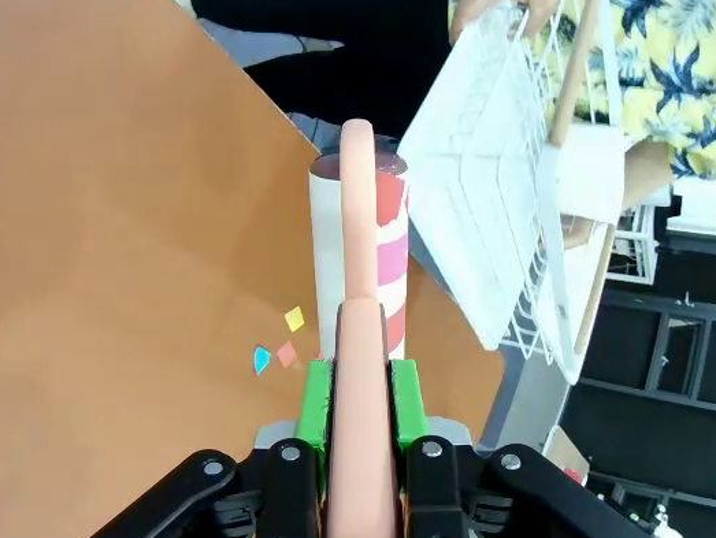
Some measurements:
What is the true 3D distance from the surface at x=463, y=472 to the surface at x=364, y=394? 3.4 centimeters.
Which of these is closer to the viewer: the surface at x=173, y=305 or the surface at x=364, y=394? The surface at x=364, y=394.
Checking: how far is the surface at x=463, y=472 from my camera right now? 10.5 centimeters.
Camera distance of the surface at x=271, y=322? 53.4 centimeters.
